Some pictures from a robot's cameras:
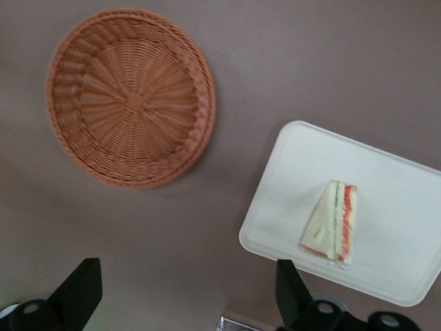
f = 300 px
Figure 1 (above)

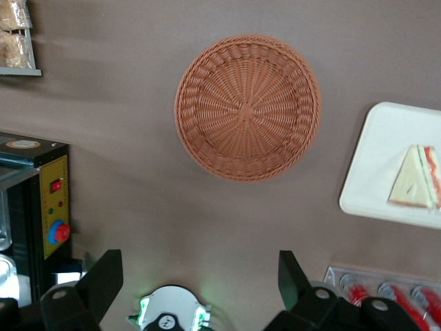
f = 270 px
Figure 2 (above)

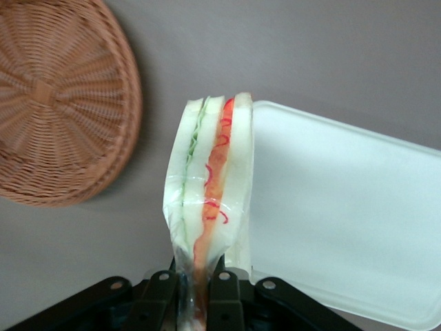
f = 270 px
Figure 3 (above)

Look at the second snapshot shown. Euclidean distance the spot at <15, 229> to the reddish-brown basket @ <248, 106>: 22.1 inches
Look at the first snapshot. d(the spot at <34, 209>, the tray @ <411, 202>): 29.0 inches
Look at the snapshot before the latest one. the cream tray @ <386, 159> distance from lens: 23.9 inches
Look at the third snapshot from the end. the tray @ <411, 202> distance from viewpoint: 21.6 inches
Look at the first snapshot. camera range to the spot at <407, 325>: 3.7 inches
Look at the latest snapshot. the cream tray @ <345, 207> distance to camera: 14.7 inches
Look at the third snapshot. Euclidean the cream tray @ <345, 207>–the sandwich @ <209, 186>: 11.7 inches
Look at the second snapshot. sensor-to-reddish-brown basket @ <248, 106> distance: 22.6 inches
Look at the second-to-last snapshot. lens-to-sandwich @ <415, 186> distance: 22.1 inches
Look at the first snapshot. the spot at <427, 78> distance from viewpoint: 19.8 inches
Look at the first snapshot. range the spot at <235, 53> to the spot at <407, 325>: 19.2 inches
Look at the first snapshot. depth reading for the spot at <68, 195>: 23.4 inches
